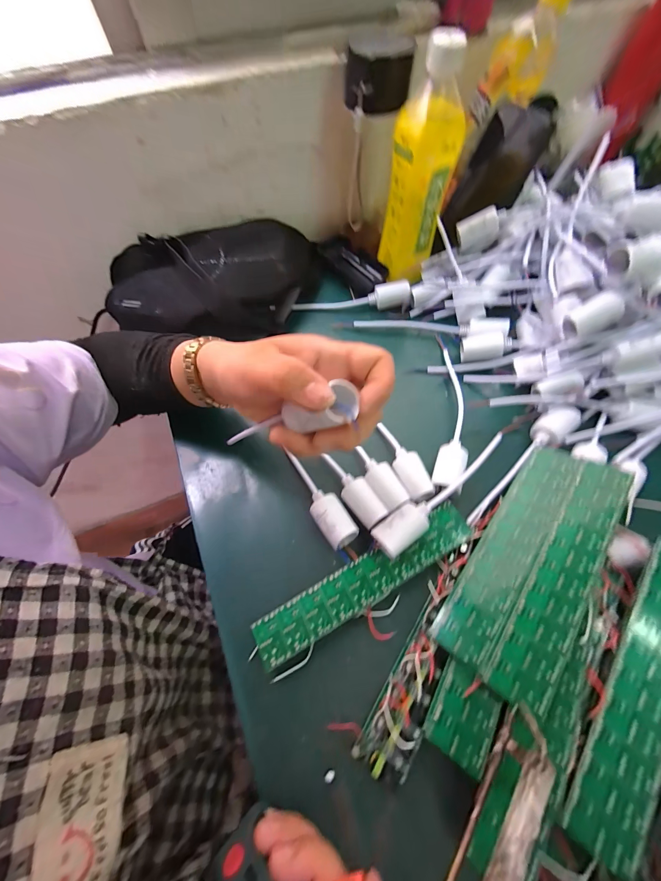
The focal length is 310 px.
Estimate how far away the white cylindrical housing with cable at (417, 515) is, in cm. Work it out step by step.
Endpoints: (377, 543), (502, 438)
Real span ≈ 14.8 cm
Apparent span = √((502 − 377)² + (543 − 438)²) = 163 px
Distance from the camera = focal length × real span ÷ apparent span = 310 × 14.8 ÷ 163 = 28.1 cm
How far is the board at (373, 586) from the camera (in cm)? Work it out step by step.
Endpoints: (256, 652), (463, 518)
Real span ≈ 20.9 cm
Apparent span = √((463 − 256)² + (652 − 518)²) = 247 px
Distance from the camera = focal length × real span ÷ apparent span = 310 × 20.9 ÷ 247 = 26.2 cm
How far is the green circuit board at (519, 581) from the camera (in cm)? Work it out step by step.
Endpoints: (593, 462), (491, 690)
Real span ≈ 19.6 cm
Apparent span = √((593 − 491)² + (690 − 462)²) = 250 px
Distance from the camera = focal length × real span ÷ apparent span = 310 × 19.6 ÷ 250 = 24.3 cm
